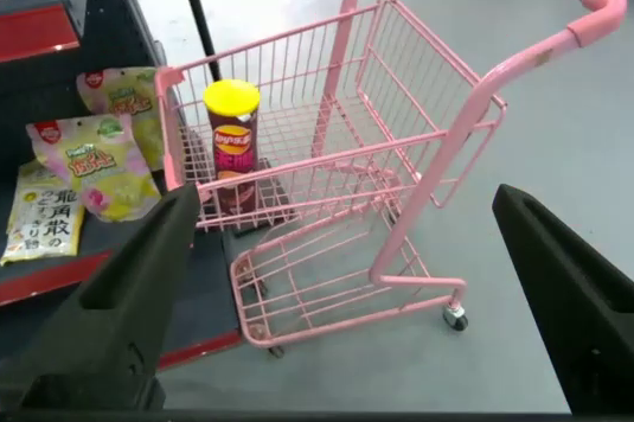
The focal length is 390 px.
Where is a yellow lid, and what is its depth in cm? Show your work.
Location: (230, 95)
Edges: (204, 97), (258, 97)
Size in pixels = 258 - 204 = 54 px
Real size ≈ 6.7 cm
Distance = focal length * real size / size in pixels = 390 * 6.7 / 54 = 48.4 cm
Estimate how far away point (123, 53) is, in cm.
74.6
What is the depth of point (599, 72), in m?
1.868
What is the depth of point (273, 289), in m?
1.203
